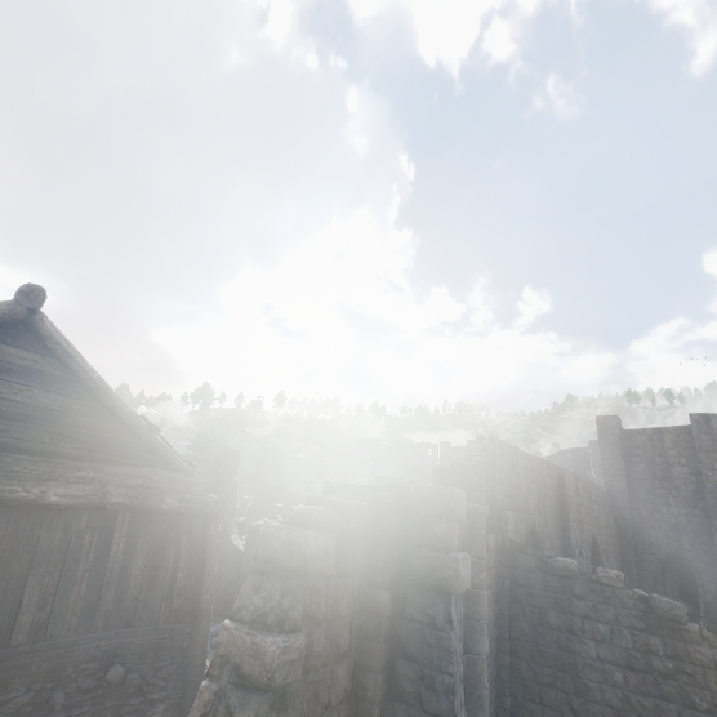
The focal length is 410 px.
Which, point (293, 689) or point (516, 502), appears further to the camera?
point (516, 502)

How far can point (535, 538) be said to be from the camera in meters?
17.4

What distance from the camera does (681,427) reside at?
2659cm

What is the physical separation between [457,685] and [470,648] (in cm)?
419

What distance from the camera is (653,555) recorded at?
1003 inches

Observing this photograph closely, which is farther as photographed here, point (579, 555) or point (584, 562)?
point (584, 562)

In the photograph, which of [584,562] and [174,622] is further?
[584,562]

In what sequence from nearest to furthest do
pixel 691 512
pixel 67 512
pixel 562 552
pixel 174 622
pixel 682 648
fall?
pixel 67 512 < pixel 174 622 < pixel 682 648 < pixel 562 552 < pixel 691 512

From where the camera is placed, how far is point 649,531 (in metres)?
25.9

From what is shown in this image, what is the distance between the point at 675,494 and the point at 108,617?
2990 centimetres

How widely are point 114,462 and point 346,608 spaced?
552 centimetres

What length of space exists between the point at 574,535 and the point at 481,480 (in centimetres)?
940

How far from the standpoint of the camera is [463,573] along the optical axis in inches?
239

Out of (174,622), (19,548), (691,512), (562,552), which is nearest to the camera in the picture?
(19,548)

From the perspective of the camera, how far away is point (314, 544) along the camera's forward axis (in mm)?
4744

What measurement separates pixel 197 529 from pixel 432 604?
5576 mm

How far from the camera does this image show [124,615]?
7601mm

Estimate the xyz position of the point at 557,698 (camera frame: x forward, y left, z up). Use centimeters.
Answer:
(1191, -548, -944)

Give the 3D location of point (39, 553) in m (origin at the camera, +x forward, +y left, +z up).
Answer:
(6.78, 5.42, -3.32)

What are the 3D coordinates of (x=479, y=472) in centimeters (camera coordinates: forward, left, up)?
(1357, -384, -370)

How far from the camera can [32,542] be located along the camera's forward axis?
6795mm

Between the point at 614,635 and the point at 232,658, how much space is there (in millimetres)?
12185

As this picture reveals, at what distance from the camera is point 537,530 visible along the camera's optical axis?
682 inches
